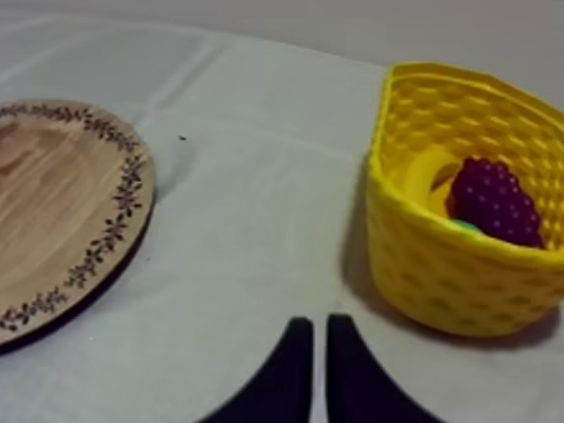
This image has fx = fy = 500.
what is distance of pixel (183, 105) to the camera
50.2 centimeters
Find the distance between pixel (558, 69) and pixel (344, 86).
28.1 centimeters
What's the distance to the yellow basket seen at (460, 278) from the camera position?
27.6 centimeters
